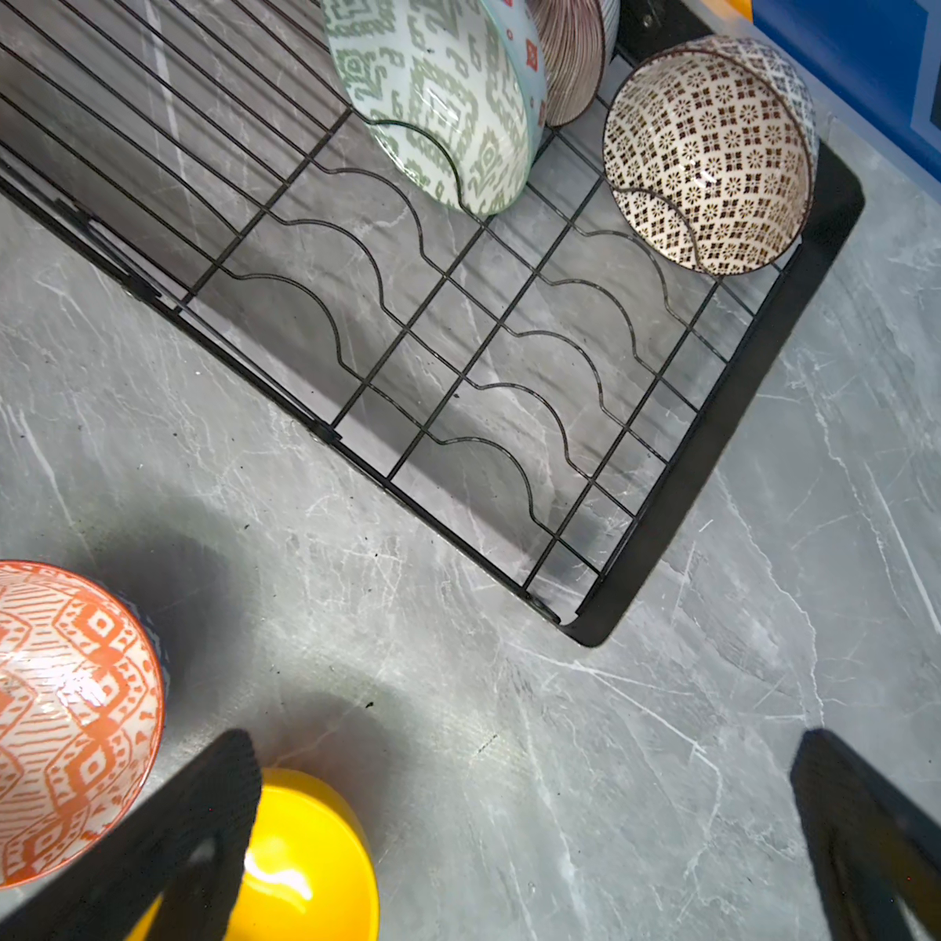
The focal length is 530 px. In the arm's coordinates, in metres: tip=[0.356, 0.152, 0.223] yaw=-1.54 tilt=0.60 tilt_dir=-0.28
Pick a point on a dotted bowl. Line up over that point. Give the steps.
Dotted bowl: at (708, 155)
Where the gripper would land: (453, 590)
Offset right in the picture ≈ 0.145 m
Offset up in the picture ≈ 0.238 m
Picture right, in the arm's axes = (cos(yaw), sin(yaw)) = (cos(-1.54), sin(-1.54)) = (0.031, -1.000)
Picture up, in the arm's axes = (-sin(yaw), cos(yaw)) = (1.000, 0.031)
Move = offset right * picture right + offset up * picture up = 0.145 * (0.031, -1.000) + 0.238 * (1.000, 0.031) = (0.242, -0.138) m
Target = tip + move = (0.356, 0.152) + (0.242, -0.138) = (0.598, 0.014) m
Distance to move = sqrt(0.242^2 + (-0.138)^2) = 0.279 m
Already lined up (within 0.02 m)? 0.279 >= 0.02, so no
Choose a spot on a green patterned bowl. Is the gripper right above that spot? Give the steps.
Green patterned bowl: at (444, 107)
Where the gripper would land: (453, 590)
Offset right in the picture ≈ -0.009 m
Offset up in the picture ≈ 0.249 m
Picture right, in the arm's axes = (cos(yaw), sin(yaw)) = (cos(-1.54), sin(-1.54)) = (0.031, -1.000)
Picture up, in the arm's axes = (-sin(yaw), cos(yaw)) = (1.000, 0.031)
Move = offset right * picture right + offset up * picture up = -0.009 * (0.031, -1.000) + 0.249 * (1.000, 0.031) = (0.249, 0.017) m
Target = tip + move = (0.356, 0.152) + (0.249, 0.017) = (0.605, 0.169) m
Distance to move = sqrt(0.249^2 + 0.017^2) = 0.250 m
Lined up (within 0.02 m)? 0.250 >= 0.02, so no
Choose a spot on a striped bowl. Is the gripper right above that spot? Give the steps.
Striped bowl: at (575, 57)
Where the gripper would land: (453, 590)
Offset right in the picture ≈ 0.050 m
Offset up in the picture ≈ 0.243 m
Picture right, in the arm's axes = (cos(yaw), sin(yaw)) = (cos(-1.54), sin(-1.54)) = (0.031, -1.000)
Picture up, in the arm's axes = (-sin(yaw), cos(yaw)) = (1.000, 0.031)
Move = offset right * picture right + offset up * picture up = 0.050 * (0.031, -1.000) + 0.243 * (1.000, 0.031) = (0.245, -0.042) m
Target = tip + move = (0.356, 0.152) + (0.245, -0.042) = (0.601, 0.110) m
Distance to move = sqrt(0.245^2 + (-0.042)^2) = 0.249 m
Lined up (within 0.02 m)? 0.249 >= 0.02, so no
